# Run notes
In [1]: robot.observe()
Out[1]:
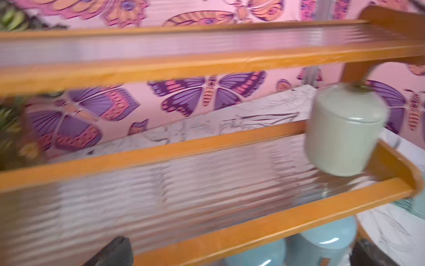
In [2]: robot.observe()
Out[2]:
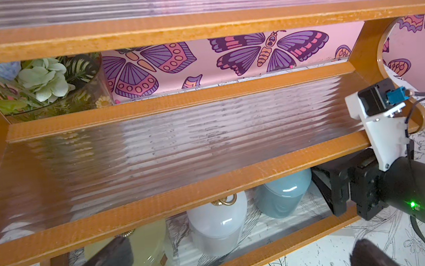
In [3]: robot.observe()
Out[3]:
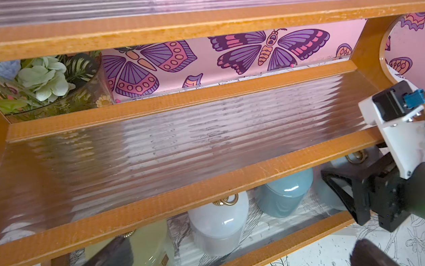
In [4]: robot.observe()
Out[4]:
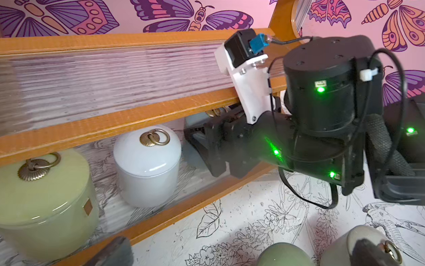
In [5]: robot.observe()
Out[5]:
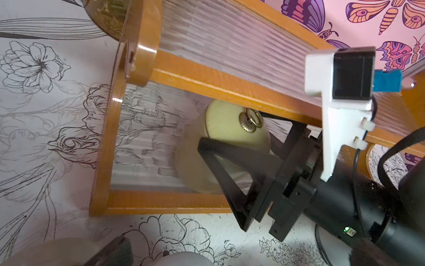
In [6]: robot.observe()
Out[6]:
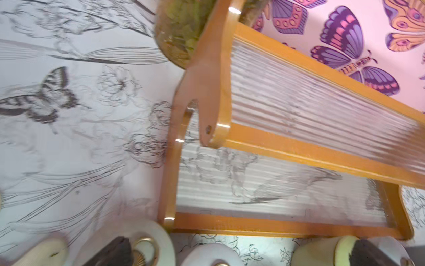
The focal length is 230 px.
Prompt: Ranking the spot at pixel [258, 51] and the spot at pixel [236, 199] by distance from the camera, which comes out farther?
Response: The spot at pixel [236, 199] sits farther back.

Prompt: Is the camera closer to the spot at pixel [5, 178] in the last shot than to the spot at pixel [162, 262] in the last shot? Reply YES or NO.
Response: NO.

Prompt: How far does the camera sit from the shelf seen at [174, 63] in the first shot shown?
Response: 13.9 centimetres or so.

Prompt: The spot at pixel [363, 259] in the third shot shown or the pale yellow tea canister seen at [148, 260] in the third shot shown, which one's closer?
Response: The spot at pixel [363, 259] in the third shot shown is the nearer one.

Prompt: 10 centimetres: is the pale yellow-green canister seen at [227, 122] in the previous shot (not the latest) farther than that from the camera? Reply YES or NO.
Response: YES.

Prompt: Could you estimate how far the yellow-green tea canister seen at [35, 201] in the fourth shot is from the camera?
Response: Around 21.2 centimetres.

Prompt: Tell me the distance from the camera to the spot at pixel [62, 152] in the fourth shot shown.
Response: 24.3 centimetres.

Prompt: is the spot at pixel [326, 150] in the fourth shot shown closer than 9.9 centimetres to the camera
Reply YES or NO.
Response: NO.

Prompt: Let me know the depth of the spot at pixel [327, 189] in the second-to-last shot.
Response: Roughly 17.2 centimetres.

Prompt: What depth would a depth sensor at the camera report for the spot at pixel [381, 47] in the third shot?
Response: Approximately 30.1 centimetres.

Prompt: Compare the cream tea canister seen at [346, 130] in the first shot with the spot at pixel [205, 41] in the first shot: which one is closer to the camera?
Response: The spot at pixel [205, 41] in the first shot is the nearer one.

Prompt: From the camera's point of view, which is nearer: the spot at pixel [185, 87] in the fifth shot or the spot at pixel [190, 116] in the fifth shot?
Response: That would be the spot at pixel [185, 87] in the fifth shot.

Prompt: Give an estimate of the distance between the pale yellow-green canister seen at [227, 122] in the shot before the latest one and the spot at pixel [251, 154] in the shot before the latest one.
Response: About 4.6 centimetres apart.

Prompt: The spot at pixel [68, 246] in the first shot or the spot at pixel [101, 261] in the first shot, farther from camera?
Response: It would be the spot at pixel [68, 246] in the first shot.

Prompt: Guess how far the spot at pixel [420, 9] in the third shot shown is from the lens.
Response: 17.9 centimetres.

